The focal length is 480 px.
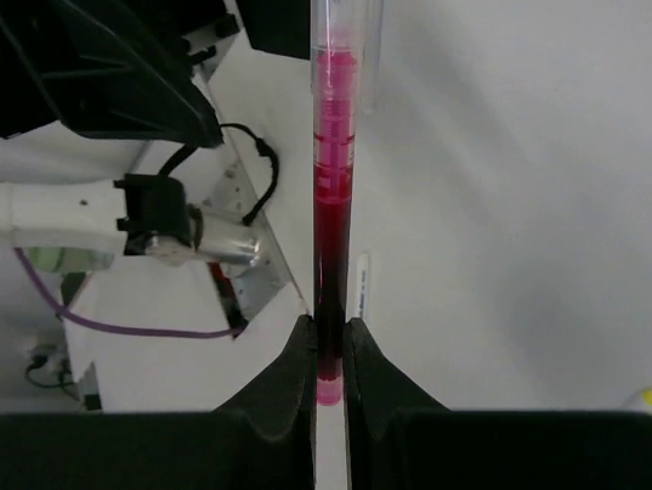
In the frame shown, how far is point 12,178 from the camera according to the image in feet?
2.502

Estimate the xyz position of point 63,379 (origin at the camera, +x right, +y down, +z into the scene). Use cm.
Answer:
(-70.7, 36.4, 129.2)

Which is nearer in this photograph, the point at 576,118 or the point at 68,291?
the point at 576,118

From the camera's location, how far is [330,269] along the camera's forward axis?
128 millimetres

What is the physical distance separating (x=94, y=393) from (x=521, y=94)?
84.0 cm

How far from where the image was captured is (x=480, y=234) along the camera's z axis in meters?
0.400

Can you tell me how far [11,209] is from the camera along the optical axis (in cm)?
44.1

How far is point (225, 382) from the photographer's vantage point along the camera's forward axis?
23.95 inches

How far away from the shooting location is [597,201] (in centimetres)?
33.9

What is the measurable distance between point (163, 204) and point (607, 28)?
0.427 m

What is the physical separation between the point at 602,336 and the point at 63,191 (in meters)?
0.482

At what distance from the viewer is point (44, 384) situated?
131.4 cm

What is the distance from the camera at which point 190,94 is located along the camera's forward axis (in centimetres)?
14.5

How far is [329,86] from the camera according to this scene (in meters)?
0.103

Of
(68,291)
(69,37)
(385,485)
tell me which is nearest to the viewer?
(385,485)

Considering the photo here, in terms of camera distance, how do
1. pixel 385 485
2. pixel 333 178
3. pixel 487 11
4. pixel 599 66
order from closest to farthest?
1. pixel 385 485
2. pixel 333 178
3. pixel 599 66
4. pixel 487 11

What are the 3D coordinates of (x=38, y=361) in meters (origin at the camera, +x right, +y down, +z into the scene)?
(-0.765, 0.311, 1.278)

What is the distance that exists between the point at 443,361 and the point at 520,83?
0.242 metres

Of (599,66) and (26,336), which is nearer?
(599,66)

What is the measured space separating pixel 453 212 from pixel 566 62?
0.146 m

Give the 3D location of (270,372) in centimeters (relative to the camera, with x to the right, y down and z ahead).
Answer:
(-1.2, 2.6, 9.9)

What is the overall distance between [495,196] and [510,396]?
0.162 metres

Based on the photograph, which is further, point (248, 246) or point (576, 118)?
point (248, 246)
